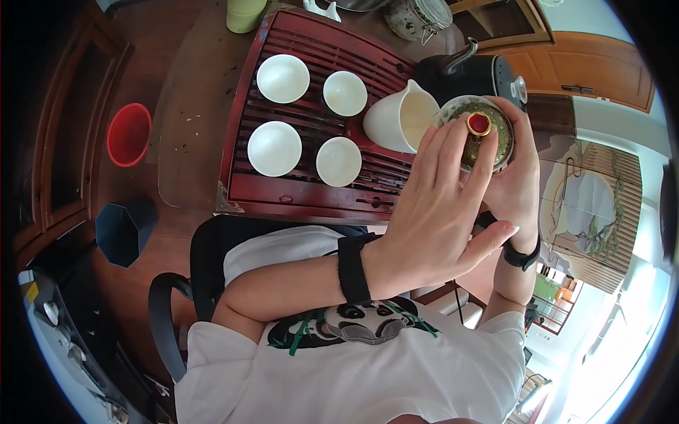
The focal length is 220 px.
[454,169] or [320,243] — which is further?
[320,243]

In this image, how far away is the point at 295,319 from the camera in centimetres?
24.4

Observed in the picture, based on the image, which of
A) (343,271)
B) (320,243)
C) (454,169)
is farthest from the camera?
(320,243)

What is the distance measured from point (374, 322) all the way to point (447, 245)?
0.131m

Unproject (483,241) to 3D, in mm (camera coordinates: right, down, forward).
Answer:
(114, 23, 154)

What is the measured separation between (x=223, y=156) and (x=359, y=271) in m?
0.185

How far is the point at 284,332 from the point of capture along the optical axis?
0.215 m

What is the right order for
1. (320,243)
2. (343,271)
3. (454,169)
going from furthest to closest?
1. (320,243)
2. (343,271)
3. (454,169)

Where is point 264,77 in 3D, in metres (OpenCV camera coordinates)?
(-0.086, -0.145, 0.187)

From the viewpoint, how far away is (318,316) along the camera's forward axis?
247mm

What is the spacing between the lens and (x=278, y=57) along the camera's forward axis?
6.52 inches

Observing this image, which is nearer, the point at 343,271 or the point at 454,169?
the point at 454,169

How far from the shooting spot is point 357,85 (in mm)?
213

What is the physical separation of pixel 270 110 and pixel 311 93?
0.178ft

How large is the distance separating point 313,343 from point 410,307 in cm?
18.2

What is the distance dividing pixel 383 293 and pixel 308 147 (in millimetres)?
183

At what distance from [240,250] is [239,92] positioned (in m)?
0.266

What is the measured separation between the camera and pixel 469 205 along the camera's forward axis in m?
0.158

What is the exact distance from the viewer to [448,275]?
0.548 feet

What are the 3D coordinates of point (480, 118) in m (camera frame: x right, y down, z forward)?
(0.121, -0.085, 0.155)

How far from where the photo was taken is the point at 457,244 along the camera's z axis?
0.524 feet

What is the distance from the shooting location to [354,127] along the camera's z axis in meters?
0.266
